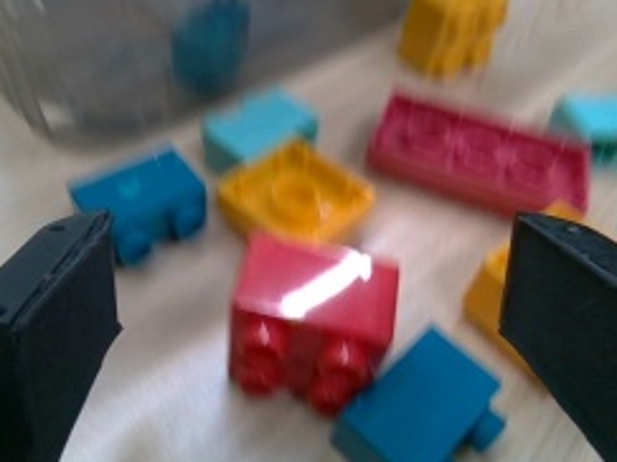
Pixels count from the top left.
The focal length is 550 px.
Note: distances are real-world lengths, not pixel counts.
So how far is the point at (130, 52) from the point at (417, 135)?
0.092 m
Distance, the point at (468, 222) to the red brick @ (313, 313)?
0.080 m
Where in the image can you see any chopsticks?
I'd need a view that shows the chopsticks, and this one doesn't.
